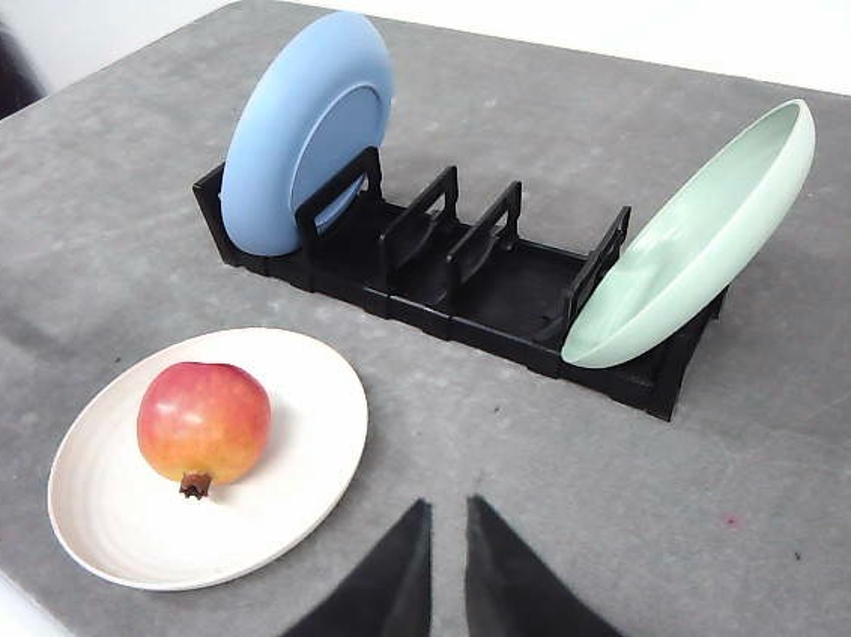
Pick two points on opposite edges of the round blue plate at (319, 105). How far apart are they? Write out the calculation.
Actual span ≈ 17.9 cm
Edges: (226, 227), (379, 36)
Span in pixels = √((379 - 226)² + (227 - 36)²) = 245 px
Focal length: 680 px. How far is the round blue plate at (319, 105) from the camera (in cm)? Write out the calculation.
Depth = focal length · actual span / span in pixels = 680 · 17.9 / 245 = 49.7 cm
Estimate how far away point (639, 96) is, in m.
0.735
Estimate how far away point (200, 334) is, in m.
0.542
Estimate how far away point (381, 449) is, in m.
0.451
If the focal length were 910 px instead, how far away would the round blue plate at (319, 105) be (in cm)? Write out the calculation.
Depth = focal length · actual span / span in pixels = 910 · 17.9 / 245 = 66.5 cm
